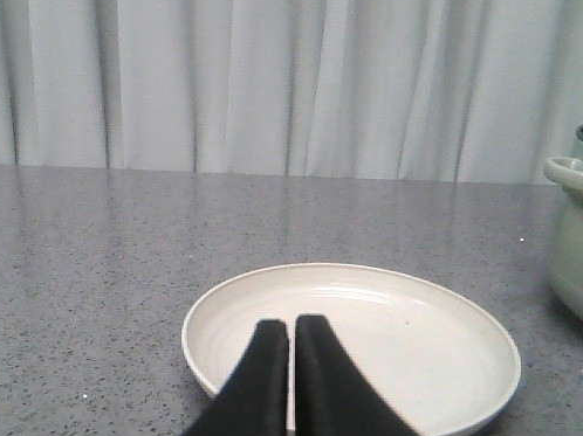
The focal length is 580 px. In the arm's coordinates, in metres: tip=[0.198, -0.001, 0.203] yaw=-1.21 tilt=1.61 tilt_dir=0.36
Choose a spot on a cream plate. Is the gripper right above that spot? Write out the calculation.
Cream plate: at (433, 352)
Going straight down, the gripper lands: below the picture
Offset right in the picture ≈ 0.099 m
Offset up in the picture ≈ 0.205 m
Picture right, in the arm's axes = (cos(yaw), sin(yaw)) = (cos(-1.21), sin(-1.21)) = (0.353, -0.936)
Picture up, in the arm's axes = (-sin(yaw), cos(yaw)) = (0.936, 0.353)
Move = offset right × picture right + offset up × picture up = 0.099 × (0.353, -0.936) + 0.205 × (0.936, 0.353) = (0.227, -0.020) m
Goal = tip + move = (0.198, -0.001) + (0.227, -0.020) = (0.425, -0.021) m
Length of the move = √(0.227² + (-0.020)²) = 0.228 m
Lined up (within 0.02 m)? 0.228 ≥ 0.02, so no
